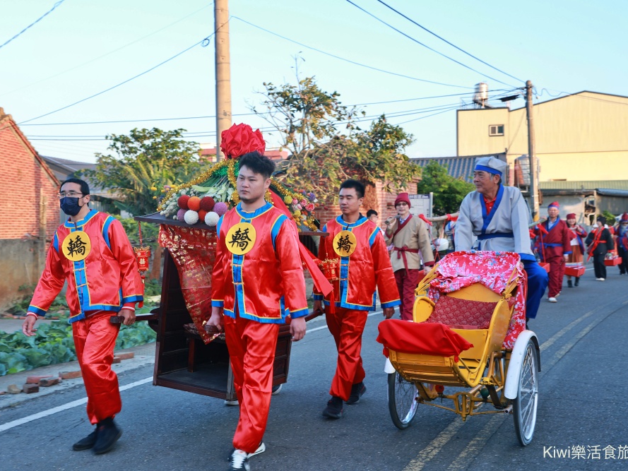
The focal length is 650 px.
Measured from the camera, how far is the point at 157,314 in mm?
5215

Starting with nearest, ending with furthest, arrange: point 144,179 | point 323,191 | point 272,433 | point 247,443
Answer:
point 247,443 < point 272,433 < point 323,191 < point 144,179

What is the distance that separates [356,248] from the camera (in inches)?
214

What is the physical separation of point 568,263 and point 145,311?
10.3 metres

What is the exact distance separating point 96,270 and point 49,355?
3493mm

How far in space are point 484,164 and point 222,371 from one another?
2750mm

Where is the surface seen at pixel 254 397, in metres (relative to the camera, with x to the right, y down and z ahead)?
(-0.37, 1.01, 4.04)

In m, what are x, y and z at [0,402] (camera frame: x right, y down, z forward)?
(-2.75, 1.46, 5.71)

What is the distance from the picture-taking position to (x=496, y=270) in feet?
16.2

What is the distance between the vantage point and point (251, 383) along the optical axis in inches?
160

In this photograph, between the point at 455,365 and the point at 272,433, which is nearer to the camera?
the point at 455,365

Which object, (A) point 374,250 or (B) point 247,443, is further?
(A) point 374,250

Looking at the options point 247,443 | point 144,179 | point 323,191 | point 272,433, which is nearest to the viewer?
point 247,443

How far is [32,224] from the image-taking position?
19093 millimetres

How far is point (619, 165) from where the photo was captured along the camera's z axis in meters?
46.8

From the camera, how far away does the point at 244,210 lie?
170 inches

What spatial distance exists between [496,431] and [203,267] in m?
2.56

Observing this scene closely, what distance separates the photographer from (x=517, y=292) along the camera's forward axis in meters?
4.86

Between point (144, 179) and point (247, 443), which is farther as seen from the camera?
point (144, 179)

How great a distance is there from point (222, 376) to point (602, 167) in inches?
1878

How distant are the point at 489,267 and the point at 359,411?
1.60 m

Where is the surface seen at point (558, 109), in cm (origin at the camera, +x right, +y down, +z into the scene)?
(1793, -923, 4737)

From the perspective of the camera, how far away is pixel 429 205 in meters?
18.8
